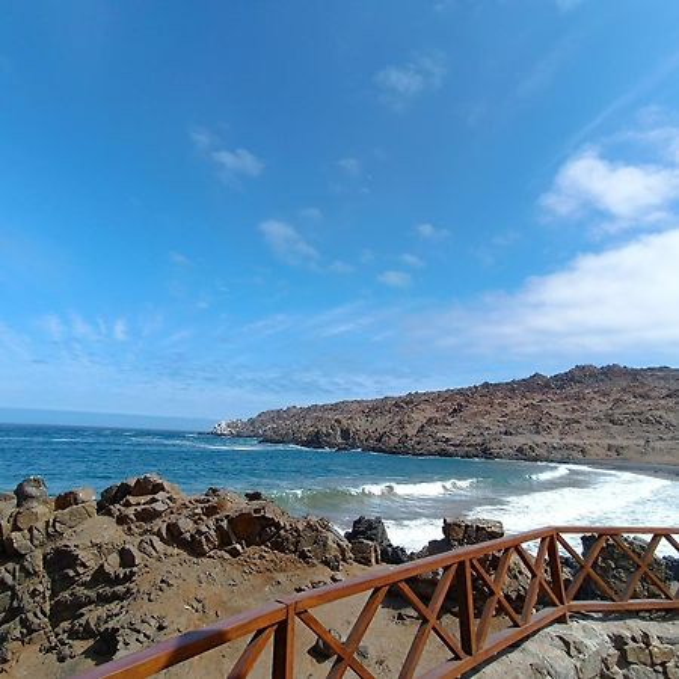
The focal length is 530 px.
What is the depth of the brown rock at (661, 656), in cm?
657.0
